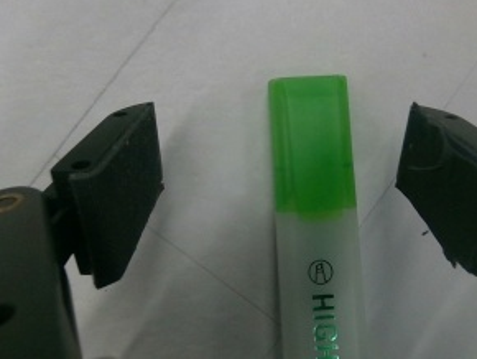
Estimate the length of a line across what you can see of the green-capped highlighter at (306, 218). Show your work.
Real size ≈ 2.3 cm
Endpoints: (275, 220), (356, 216)
Size in the image = √((356 - 275)² + (220 - 216)²) = 81 px
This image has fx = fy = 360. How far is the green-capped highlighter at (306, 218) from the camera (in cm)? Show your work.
Depth = focal length × real size / size in the image = 360 × 2.3 / 81 = 10.2 cm
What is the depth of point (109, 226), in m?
0.075
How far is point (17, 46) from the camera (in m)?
0.116
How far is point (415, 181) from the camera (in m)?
0.097
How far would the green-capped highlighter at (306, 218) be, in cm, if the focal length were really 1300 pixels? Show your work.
Depth = focal length × real size / size in the image = 1300 × 2.3 / 81 = 36.9 cm
